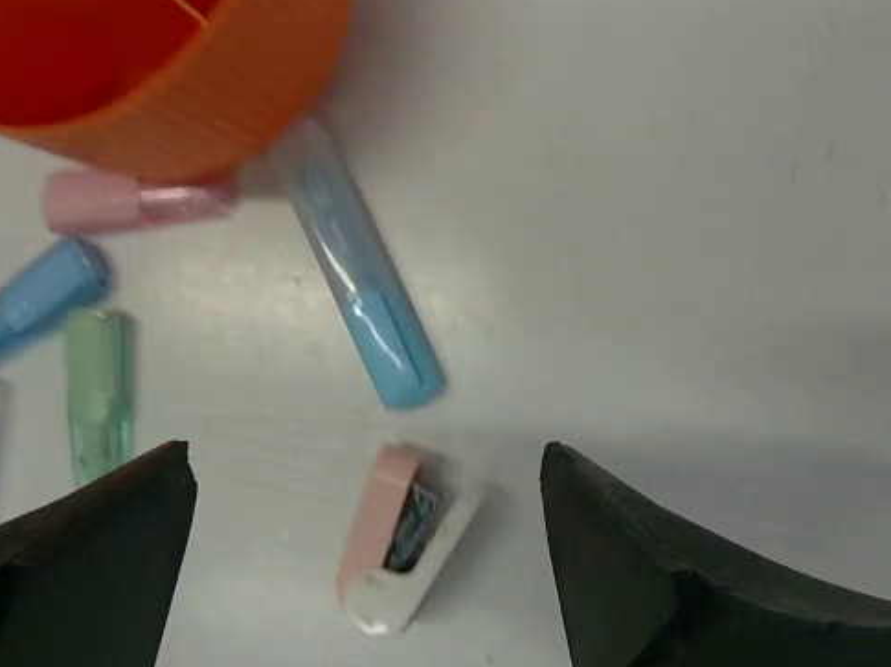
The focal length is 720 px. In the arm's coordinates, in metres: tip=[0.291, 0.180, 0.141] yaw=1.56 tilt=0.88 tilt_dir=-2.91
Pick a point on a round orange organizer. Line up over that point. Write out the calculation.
Round orange organizer: at (190, 89)
Spot straight below the gripper: (477, 413)
Gap right in the picture ≈ -0.067 m
Gap up in the picture ≈ 0.098 m
Picture right, in the arm's axes = (cos(yaw), sin(yaw)) = (cos(1.56), sin(1.56)) = (0.011, 1.000)
Picture up, in the arm's axes = (-sin(yaw), cos(yaw)) = (-1.000, 0.011)
Move = gap right × picture right + gap up × picture up = -0.067 × (0.011, 1.000) + 0.098 × (-1.000, 0.011) = (-0.099, -0.066) m
Goal = tip + move = (0.291, 0.180) + (-0.099, -0.066) = (0.192, 0.114) m
Length of the move = √((-0.099)² + (-0.066)²) = 0.119 m
Lined up before moving (within 0.02 m)? 0.119 ≥ 0.02, so no
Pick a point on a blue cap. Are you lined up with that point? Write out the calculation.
Blue cap: at (68, 278)
Spot straight below the gripper: (477, 413)
Gap right in the picture ≈ -0.169 m
Gap up in the picture ≈ 0.054 m
Picture right, in the arm's axes = (cos(yaw), sin(yaw)) = (cos(1.56), sin(1.56)) = (0.011, 1.000)
Picture up, in the arm's axes = (-sin(yaw), cos(yaw)) = (-1.000, 0.011)
Move = gap right × picture right + gap up × picture up = -0.169 × (0.011, 1.000) + 0.054 × (-1.000, 0.011) = (-0.056, -0.168) m
Goal = tip + move = (0.291, 0.180) + (-0.056, -0.168) = (0.235, 0.012) m
Length of the move = √((-0.056)² + (-0.168)²) = 0.177 m
Lined up (within 0.02 m)? 0.177 ≥ 0.02, so no
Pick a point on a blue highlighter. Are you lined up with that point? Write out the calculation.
Blue highlighter: at (379, 311)
Spot straight below the gripper: (477, 413)
Gap right in the picture ≈ -0.033 m
Gap up in the picture ≈ 0.038 m
Picture right, in the arm's axes = (cos(yaw), sin(yaw)) = (cos(1.56), sin(1.56)) = (0.011, 1.000)
Picture up, in the arm's axes = (-sin(yaw), cos(yaw)) = (-1.000, 0.011)
Move = gap right × picture right + gap up × picture up = -0.033 × (0.011, 1.000) + 0.038 × (-1.000, 0.011) = (-0.038, -0.033) m
Goal = tip + move = (0.291, 0.180) + (-0.038, -0.033) = (0.253, 0.147) m
Length of the move = √((-0.038)² + (-0.033)²) = 0.050 m
Lined up (within 0.02 m)? 0.050 ≥ 0.02, so no
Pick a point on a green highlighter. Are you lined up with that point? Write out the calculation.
Green highlighter: at (96, 333)
Spot straight below the gripper: (477, 413)
Gap right in the picture ≈ -0.157 m
Gap up in the picture ≈ 0.031 m
Picture right, in the arm's axes = (cos(yaw), sin(yaw)) = (cos(1.56), sin(1.56)) = (0.011, 1.000)
Picture up, in the arm's axes = (-sin(yaw), cos(yaw)) = (-1.000, 0.011)
Move = gap right × picture right + gap up × picture up = -0.157 × (0.011, 1.000) + 0.031 × (-1.000, 0.011) = (-0.033, -0.157) m
Goal = tip + move = (0.291, 0.180) + (-0.033, -0.157) = (0.258, 0.023) m
Length of the move = √((-0.033)² + (-0.157)²) = 0.160 m
Lined up (within 0.02 m)? 0.160 ≥ 0.02, so no
